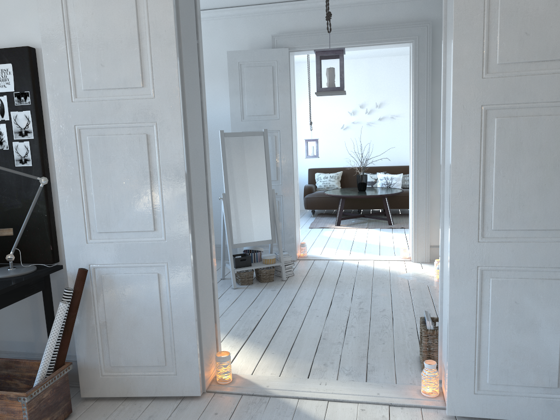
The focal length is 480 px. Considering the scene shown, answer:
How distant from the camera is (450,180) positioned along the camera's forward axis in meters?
2.17

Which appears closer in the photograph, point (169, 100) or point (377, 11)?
point (169, 100)

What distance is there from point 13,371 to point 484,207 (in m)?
2.51

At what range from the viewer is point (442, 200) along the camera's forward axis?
254cm

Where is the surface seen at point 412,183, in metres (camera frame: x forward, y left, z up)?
(5.22, -1.42, 0.38)

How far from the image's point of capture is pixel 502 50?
6.72 ft

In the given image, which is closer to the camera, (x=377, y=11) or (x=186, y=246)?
(x=186, y=246)

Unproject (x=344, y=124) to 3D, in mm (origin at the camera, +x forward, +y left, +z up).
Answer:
(9156, -1224, 1774)

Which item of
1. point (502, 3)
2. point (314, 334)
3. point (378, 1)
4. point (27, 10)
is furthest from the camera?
point (378, 1)

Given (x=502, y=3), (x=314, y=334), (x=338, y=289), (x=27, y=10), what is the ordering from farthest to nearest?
(x=338, y=289) → (x=314, y=334) → (x=27, y=10) → (x=502, y=3)

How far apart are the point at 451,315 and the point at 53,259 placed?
212cm

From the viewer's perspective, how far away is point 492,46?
2060 millimetres

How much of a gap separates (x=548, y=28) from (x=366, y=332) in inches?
86.9

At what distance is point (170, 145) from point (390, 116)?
23.6 ft

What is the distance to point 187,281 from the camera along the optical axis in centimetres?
253

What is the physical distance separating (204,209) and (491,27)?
1653 mm

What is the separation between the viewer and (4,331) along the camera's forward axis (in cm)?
291

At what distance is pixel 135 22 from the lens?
233 centimetres

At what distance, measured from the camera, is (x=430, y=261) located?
208 inches

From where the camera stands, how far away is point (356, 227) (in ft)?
24.6

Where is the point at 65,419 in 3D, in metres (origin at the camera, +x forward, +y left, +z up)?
(2.49, 1.10, -1.03)

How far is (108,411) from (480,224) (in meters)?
2.09

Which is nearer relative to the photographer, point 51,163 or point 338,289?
point 51,163
